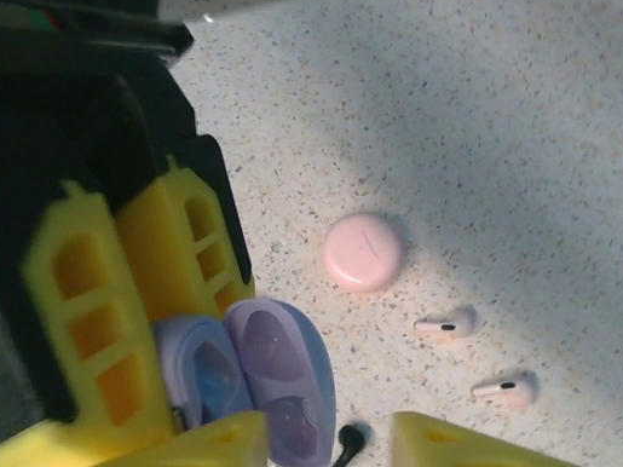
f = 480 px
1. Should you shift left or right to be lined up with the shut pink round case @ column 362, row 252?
Looks like right.
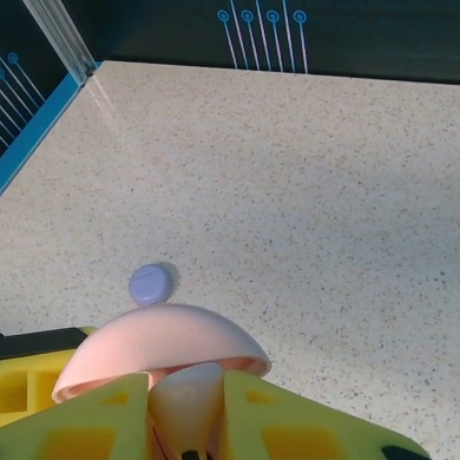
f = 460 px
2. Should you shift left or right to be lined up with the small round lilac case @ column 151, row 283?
Looks like left.
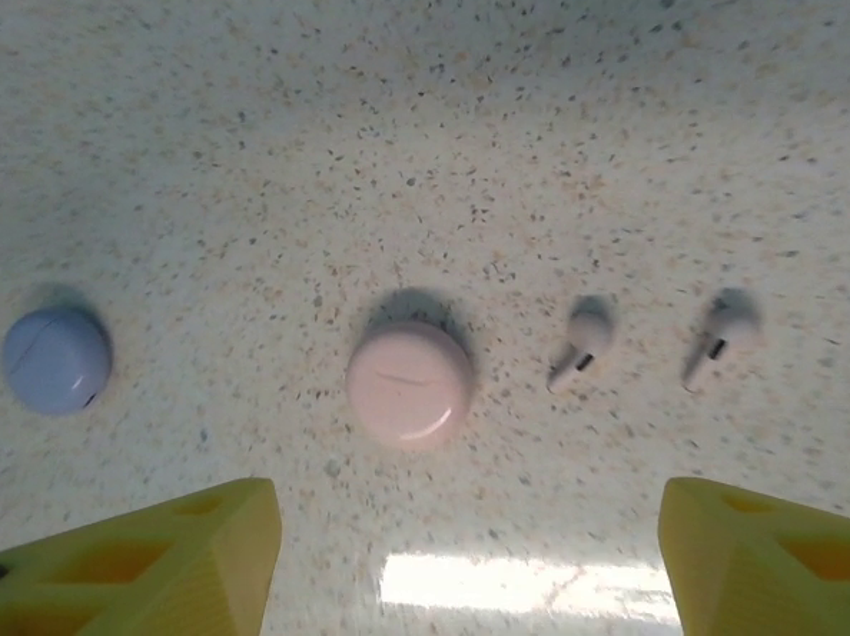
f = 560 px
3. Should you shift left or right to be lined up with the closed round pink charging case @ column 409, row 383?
Looks like left.
